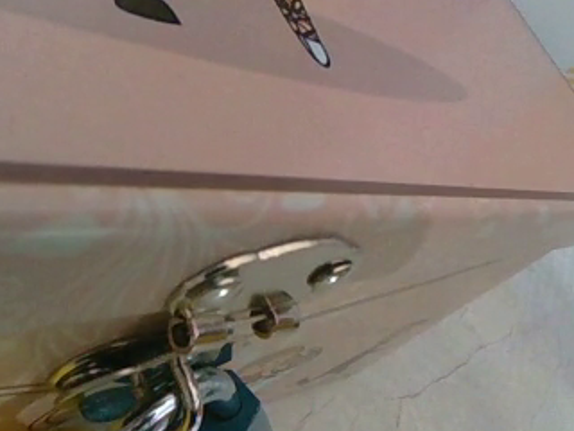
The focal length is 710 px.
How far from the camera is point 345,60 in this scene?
92 millimetres

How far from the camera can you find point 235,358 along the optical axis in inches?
3.97

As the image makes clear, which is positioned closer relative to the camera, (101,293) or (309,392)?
(101,293)

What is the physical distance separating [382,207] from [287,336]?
0.03m

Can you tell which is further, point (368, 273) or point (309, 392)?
point (309, 392)

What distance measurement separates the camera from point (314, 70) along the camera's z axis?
3.32 inches

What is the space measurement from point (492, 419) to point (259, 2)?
0.585ft

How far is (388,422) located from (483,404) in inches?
2.01

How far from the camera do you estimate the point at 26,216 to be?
1.92 inches

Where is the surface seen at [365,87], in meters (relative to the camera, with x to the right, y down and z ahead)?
(0.010, -0.017, 0.091)

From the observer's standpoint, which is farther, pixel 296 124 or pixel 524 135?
pixel 524 135

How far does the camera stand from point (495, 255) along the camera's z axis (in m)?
0.12

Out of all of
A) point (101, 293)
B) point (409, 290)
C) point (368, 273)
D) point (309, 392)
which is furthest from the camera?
point (309, 392)

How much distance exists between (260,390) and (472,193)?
0.07 metres

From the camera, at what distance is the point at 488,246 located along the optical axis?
0.369 ft

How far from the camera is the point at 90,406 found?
81 millimetres

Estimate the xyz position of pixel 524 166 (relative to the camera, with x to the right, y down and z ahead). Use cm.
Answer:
(3.9, -0.8, 11.1)

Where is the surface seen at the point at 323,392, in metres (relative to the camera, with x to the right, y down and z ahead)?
(0.009, 0.044, 0.177)

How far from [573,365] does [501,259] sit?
0.616ft

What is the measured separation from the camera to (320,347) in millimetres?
126

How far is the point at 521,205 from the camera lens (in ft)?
0.34

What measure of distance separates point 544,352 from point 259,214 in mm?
242

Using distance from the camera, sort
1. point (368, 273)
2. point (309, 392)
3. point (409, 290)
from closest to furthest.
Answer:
point (368, 273) → point (409, 290) → point (309, 392)
